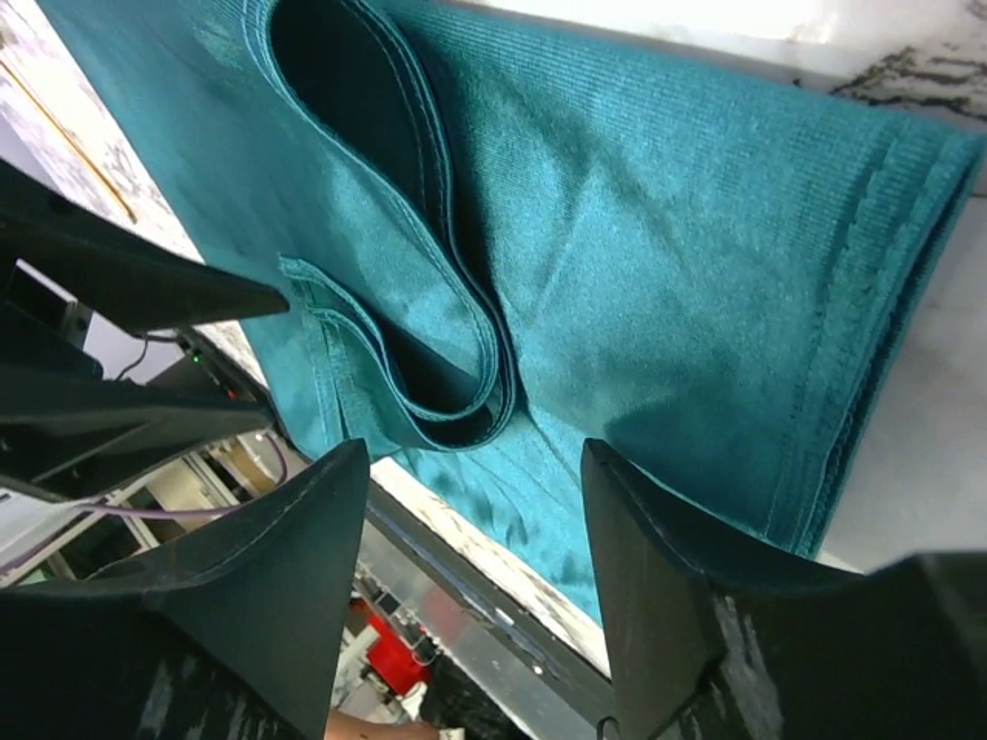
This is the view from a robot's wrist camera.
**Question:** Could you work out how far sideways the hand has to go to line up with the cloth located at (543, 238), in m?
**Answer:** Right by 0.015 m

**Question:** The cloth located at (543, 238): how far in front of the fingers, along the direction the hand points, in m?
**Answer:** 0.013 m

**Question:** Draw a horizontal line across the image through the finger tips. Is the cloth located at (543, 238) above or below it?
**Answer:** Above

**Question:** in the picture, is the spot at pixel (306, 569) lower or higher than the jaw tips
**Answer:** Lower

